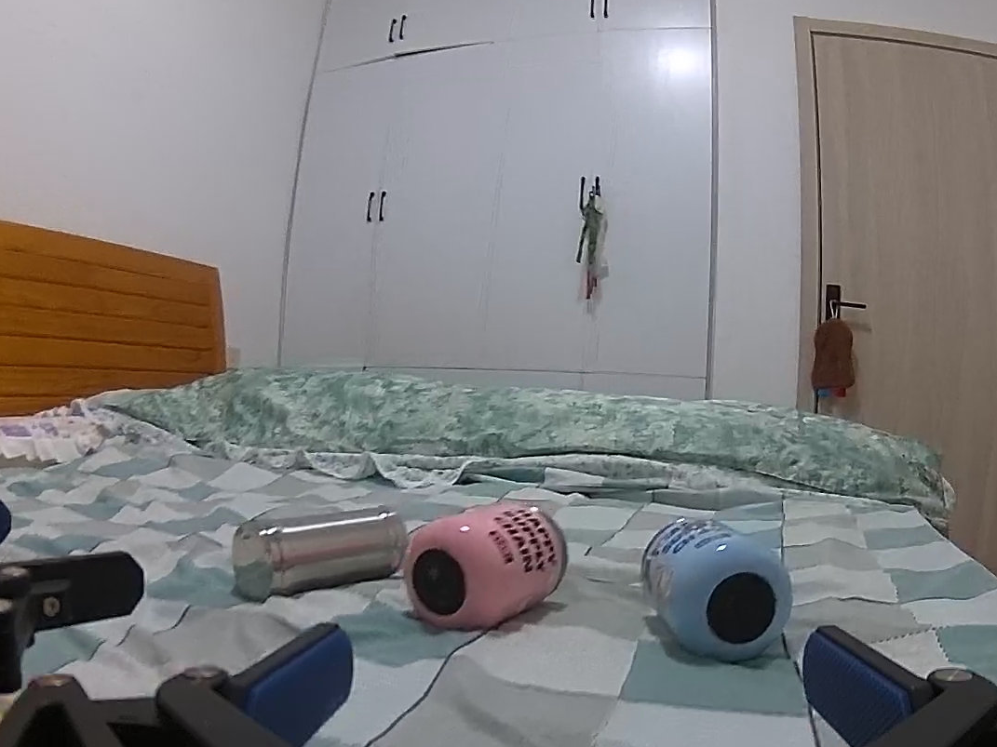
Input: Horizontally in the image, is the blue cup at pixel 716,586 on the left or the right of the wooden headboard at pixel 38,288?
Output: right
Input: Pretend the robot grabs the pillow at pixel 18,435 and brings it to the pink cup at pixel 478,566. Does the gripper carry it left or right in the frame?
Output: right
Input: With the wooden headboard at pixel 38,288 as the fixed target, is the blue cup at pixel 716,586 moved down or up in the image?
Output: up
